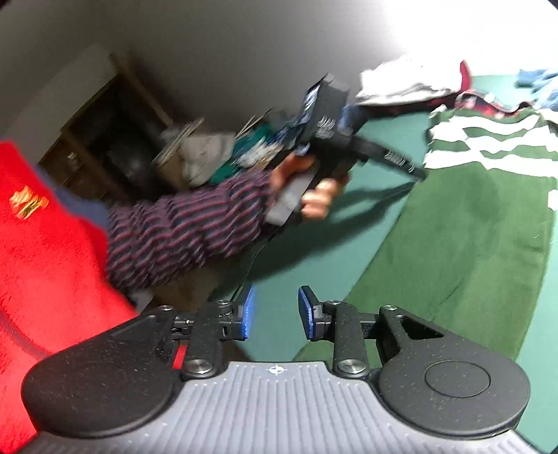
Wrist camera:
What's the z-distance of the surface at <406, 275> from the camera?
236 mm
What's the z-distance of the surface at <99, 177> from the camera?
2243 mm
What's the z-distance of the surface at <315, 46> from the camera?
722 mm
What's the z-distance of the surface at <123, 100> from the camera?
2149 mm
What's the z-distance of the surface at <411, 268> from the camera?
238 mm
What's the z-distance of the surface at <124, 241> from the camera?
312 mm
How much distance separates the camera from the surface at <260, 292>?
387 mm
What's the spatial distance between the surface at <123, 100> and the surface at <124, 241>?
2680 mm
